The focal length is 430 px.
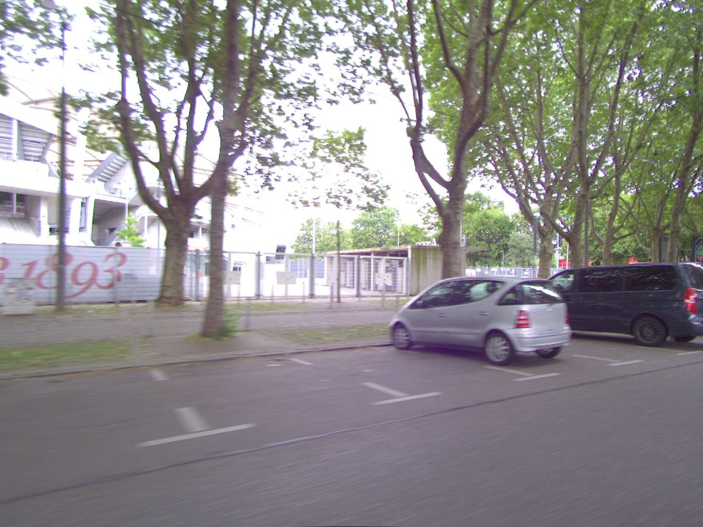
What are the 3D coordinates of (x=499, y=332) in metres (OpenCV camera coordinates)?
(2.59, 1.16, 7.56)

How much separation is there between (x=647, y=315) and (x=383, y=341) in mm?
6159

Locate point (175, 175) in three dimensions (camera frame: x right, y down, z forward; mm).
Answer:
(-6453, -3080, 15884)

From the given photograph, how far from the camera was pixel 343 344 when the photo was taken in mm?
9909

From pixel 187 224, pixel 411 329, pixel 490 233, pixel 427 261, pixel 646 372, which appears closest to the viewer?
pixel 646 372

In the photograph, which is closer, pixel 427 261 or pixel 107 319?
pixel 107 319

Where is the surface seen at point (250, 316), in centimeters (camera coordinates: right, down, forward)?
(-325, 164, 1389)

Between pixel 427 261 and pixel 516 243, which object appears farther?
pixel 516 243

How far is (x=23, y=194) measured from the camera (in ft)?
186

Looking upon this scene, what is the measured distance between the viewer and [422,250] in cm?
2960

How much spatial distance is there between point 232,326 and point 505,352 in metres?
6.07

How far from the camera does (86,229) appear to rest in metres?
67.0

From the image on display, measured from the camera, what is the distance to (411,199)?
26.4m

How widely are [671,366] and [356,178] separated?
1688 cm

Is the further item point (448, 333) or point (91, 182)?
point (91, 182)

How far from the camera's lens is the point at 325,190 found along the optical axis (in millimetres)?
19801

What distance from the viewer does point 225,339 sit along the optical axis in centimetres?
980

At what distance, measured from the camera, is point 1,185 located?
4956cm

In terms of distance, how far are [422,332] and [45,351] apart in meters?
7.51

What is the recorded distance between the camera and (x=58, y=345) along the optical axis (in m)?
8.92

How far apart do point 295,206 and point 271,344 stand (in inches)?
494

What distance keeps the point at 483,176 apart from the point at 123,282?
21375 mm

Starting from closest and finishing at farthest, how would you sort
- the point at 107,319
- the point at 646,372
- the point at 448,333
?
the point at 646,372, the point at 448,333, the point at 107,319
